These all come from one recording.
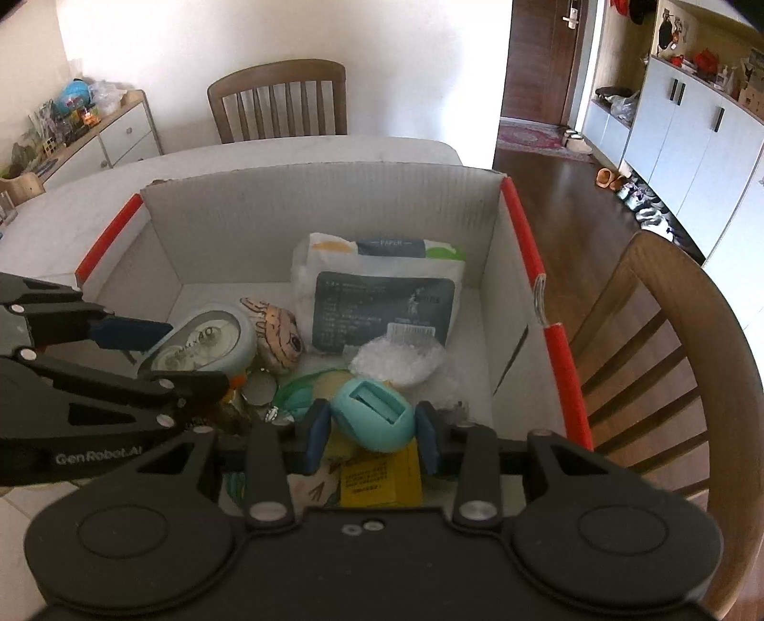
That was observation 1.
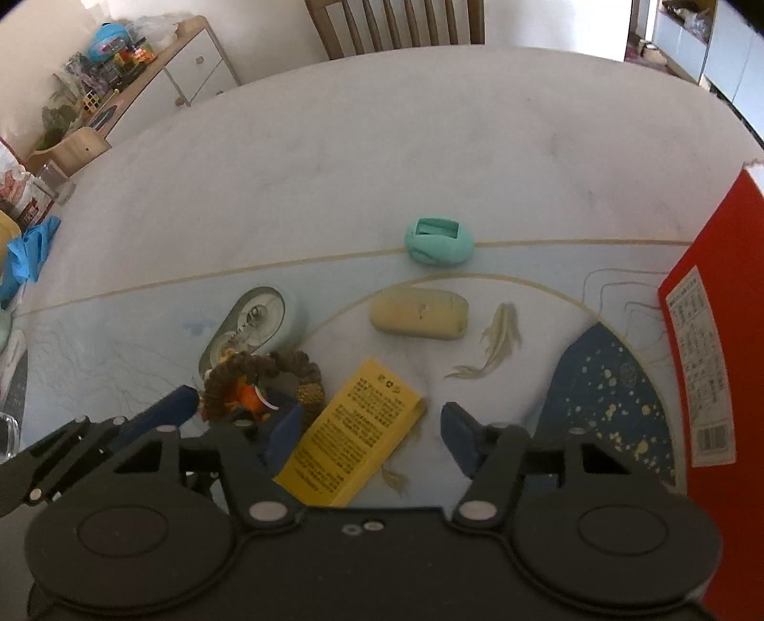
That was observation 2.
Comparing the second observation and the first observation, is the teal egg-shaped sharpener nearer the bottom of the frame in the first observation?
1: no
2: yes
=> 2
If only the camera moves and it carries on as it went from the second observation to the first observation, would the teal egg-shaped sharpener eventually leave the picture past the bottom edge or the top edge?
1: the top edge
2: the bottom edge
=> 2
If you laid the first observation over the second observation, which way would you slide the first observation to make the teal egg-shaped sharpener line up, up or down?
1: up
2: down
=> 1
